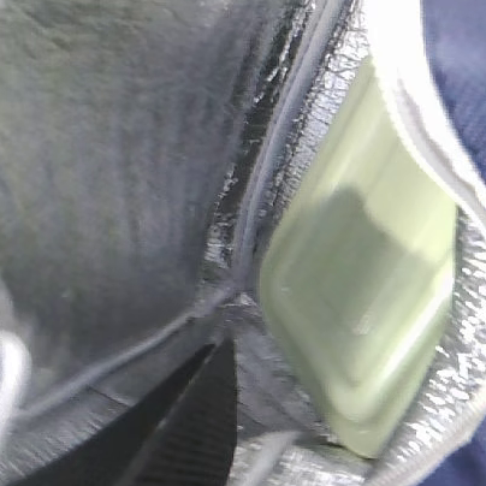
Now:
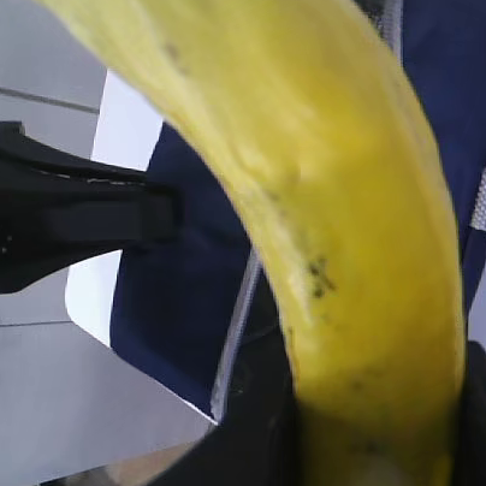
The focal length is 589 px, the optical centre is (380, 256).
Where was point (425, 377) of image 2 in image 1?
moved
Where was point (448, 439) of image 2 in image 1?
on the gripper
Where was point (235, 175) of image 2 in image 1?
out of view
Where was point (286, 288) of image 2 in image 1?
moved
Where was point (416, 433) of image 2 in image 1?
moved
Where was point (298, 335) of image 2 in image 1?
moved
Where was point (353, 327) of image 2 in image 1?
out of view
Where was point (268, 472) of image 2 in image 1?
on the gripper
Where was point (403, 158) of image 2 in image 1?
moved
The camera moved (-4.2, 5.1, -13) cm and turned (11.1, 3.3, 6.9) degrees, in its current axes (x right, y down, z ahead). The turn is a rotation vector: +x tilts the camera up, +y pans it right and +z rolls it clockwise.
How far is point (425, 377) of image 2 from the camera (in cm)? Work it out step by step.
In image 1: it moved, so can't triangulate
Depth ≈ 9.0 cm
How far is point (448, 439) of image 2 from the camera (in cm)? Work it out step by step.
In image 1: it moves with the camera, so can't triangulate
Depth ≈ 9.6 cm
